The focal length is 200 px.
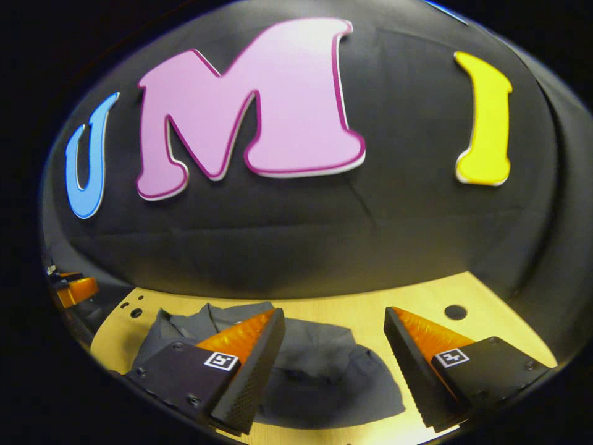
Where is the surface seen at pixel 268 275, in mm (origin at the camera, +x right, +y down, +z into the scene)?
(-58, 118, 375)

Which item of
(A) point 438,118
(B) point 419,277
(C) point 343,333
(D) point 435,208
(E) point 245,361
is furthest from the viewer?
(B) point 419,277

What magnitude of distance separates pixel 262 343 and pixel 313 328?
309 mm

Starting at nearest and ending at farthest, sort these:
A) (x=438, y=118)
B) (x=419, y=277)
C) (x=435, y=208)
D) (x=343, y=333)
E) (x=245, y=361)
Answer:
1. (x=245, y=361)
2. (x=438, y=118)
3. (x=435, y=208)
4. (x=343, y=333)
5. (x=419, y=277)

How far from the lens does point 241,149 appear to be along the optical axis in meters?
0.241

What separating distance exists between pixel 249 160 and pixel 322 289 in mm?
320

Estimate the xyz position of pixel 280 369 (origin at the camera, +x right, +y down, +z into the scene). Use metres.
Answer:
(-0.041, 0.278, 0.246)

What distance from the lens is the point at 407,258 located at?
34.2cm

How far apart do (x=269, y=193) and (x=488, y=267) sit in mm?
592

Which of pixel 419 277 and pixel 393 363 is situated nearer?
pixel 393 363

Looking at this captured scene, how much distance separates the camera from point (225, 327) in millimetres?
361

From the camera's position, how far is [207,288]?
1.391 feet

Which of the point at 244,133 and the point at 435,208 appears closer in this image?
the point at 244,133

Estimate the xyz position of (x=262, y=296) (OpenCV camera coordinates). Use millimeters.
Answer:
(-85, 191, 425)

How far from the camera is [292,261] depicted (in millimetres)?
349

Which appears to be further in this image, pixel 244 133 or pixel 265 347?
pixel 244 133

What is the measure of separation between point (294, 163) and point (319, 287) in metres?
0.288

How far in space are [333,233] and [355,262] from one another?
0.294ft

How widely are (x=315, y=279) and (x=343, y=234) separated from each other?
0.133 m

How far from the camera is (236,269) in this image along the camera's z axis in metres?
0.367

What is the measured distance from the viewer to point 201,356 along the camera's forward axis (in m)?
0.063

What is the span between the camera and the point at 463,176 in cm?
23.2

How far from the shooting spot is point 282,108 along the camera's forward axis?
0.701ft
